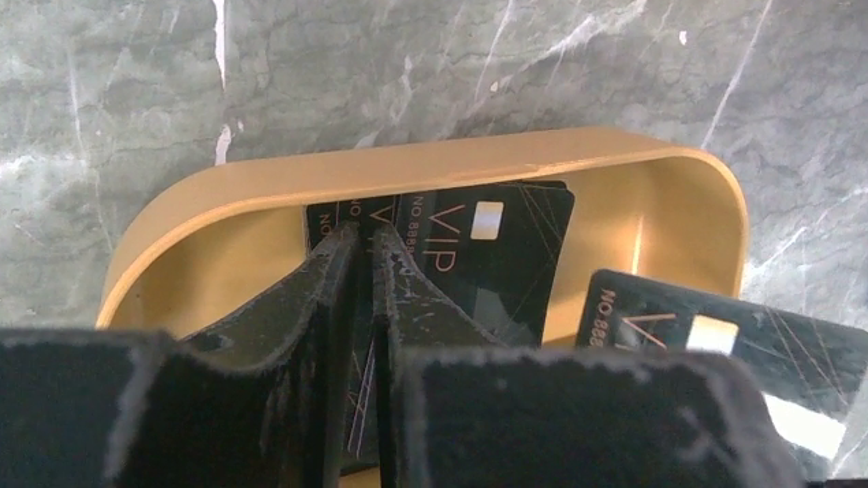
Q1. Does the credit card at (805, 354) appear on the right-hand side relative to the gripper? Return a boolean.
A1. True

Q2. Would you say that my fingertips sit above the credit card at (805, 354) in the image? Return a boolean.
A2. True

